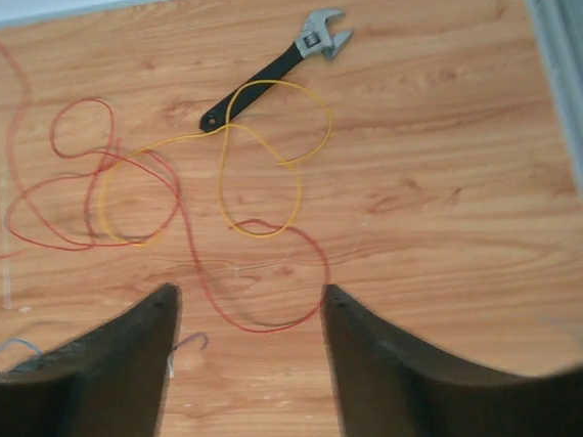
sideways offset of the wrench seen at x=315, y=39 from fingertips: right: 7.1cm
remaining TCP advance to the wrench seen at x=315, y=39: 34.5cm
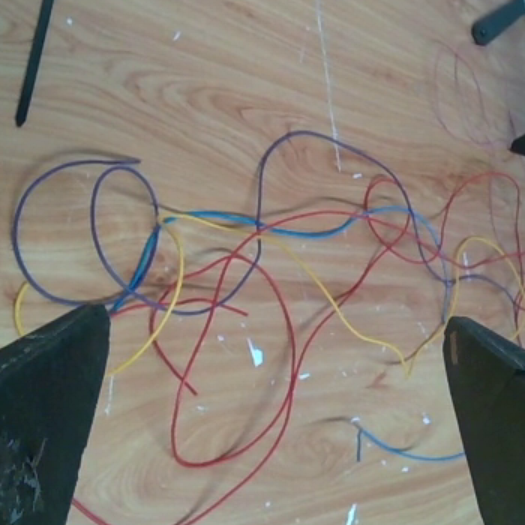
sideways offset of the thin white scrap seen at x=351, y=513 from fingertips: right: 5.0cm
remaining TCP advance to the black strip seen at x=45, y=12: 18.7cm
